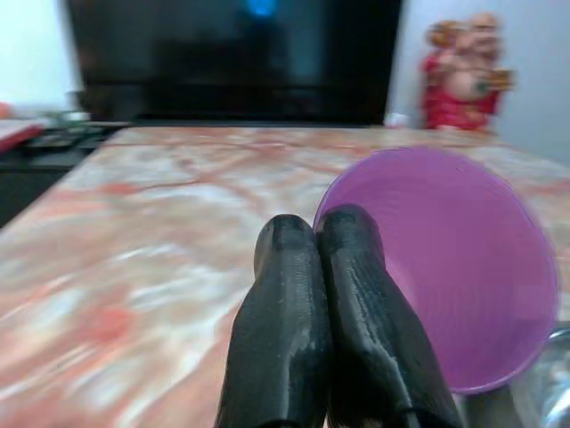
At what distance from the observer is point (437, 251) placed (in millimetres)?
145

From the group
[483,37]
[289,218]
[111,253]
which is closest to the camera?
[289,218]

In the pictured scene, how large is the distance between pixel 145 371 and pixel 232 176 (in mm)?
354

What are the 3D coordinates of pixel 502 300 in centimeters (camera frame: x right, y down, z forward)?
(7.4, 2.9, 12.3)

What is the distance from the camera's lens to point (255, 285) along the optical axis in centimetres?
7.4

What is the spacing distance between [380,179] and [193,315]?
0.20m

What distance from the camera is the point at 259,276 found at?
7.6 cm

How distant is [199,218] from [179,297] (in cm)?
14.4

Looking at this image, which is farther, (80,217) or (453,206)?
(80,217)

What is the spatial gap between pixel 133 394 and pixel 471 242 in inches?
8.20

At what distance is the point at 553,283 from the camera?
0.358 ft

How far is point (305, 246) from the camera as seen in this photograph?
8.4cm

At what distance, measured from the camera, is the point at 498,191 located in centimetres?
12.3

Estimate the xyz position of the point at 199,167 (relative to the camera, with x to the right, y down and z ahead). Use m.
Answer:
(-0.142, -0.076, 0.584)

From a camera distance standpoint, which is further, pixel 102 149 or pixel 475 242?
pixel 102 149

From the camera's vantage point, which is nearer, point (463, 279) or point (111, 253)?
point (463, 279)

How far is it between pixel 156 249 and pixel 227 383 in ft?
1.07

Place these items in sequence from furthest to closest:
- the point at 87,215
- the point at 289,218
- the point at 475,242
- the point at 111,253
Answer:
1. the point at 87,215
2. the point at 111,253
3. the point at 475,242
4. the point at 289,218

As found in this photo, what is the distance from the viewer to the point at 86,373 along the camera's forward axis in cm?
23.1

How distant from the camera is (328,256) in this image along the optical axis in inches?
3.24

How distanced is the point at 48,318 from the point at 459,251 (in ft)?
0.95

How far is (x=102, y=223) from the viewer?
411mm

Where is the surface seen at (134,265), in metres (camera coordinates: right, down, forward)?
(-0.143, 0.048, 0.339)
